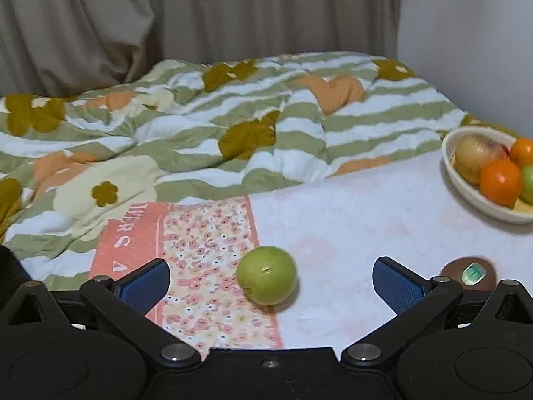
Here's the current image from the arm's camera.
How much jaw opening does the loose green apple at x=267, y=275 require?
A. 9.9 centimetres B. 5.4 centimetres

B

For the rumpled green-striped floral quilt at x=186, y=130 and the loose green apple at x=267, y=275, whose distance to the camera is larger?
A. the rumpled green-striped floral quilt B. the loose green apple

A

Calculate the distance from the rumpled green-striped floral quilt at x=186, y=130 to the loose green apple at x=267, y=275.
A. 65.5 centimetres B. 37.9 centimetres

A

